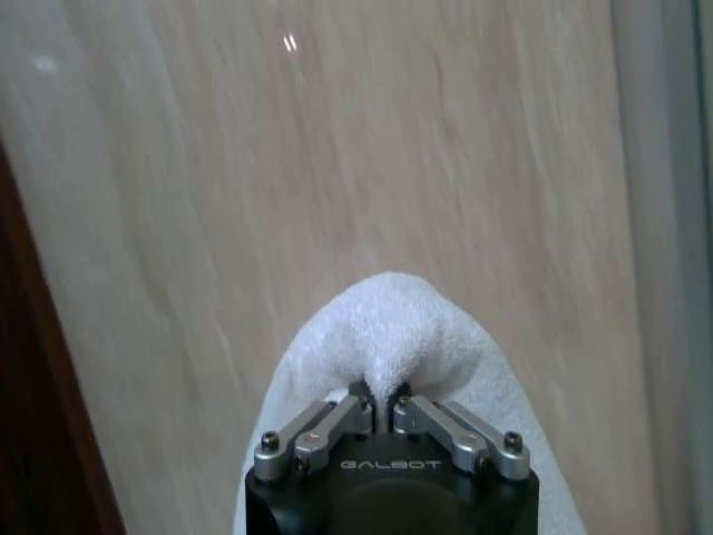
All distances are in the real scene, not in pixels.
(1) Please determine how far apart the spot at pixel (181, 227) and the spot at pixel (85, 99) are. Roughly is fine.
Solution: roughly 89 millimetres
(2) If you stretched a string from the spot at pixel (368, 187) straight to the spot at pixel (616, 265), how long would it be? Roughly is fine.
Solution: roughly 186 millimetres
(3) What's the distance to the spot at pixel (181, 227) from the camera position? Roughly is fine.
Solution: roughly 253 millimetres
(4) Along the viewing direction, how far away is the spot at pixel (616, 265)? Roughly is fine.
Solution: roughly 261 millimetres
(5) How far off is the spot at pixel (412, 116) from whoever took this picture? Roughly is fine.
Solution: roughly 248 millimetres
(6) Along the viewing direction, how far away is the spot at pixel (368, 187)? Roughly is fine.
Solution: roughly 253 millimetres
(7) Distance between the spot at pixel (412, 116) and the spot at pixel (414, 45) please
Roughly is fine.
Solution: roughly 35 millimetres
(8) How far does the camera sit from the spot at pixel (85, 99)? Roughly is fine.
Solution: roughly 245 millimetres
